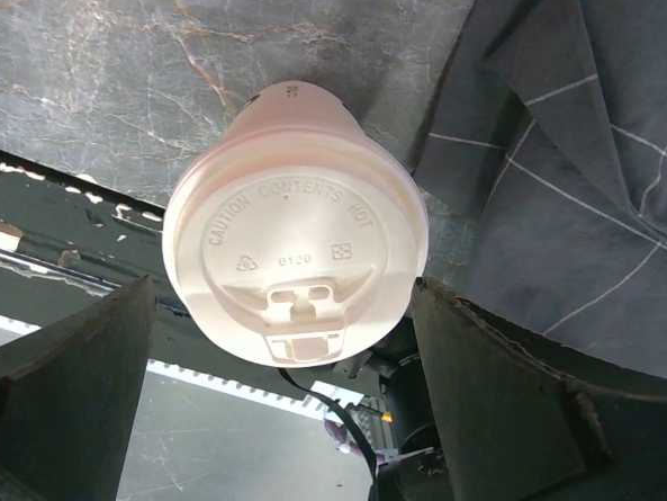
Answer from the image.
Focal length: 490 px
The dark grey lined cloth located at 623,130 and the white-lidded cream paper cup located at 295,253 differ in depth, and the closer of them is the white-lidded cream paper cup.
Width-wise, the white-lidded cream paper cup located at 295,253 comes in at 0.085 meters.
